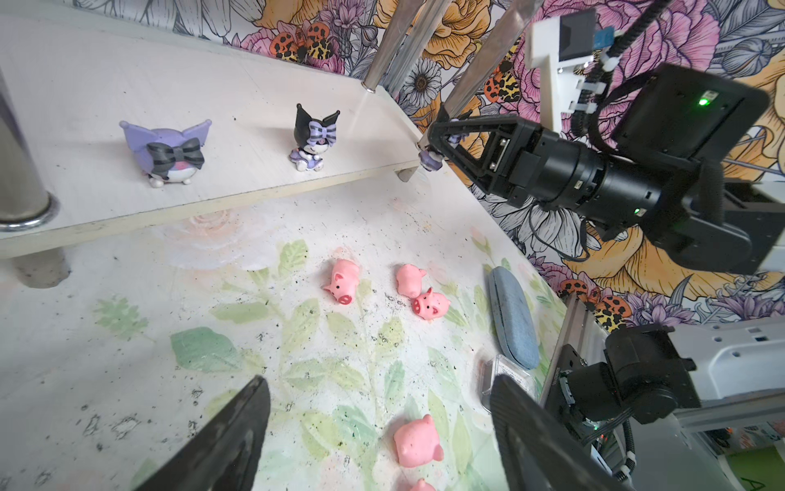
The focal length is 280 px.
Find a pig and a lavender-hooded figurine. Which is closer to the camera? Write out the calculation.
Pig: pixel (418, 447), depth ≈ 23.2 cm
Lavender-hooded figurine: pixel (315, 134), depth ≈ 25.8 cm
Comparison: 23.2 < 25.8
Closer to the camera: pig
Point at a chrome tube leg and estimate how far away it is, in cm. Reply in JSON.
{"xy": [380, 57], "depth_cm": 49.0}
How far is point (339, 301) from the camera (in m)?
0.29
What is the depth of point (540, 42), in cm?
22.4
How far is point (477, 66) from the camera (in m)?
0.40
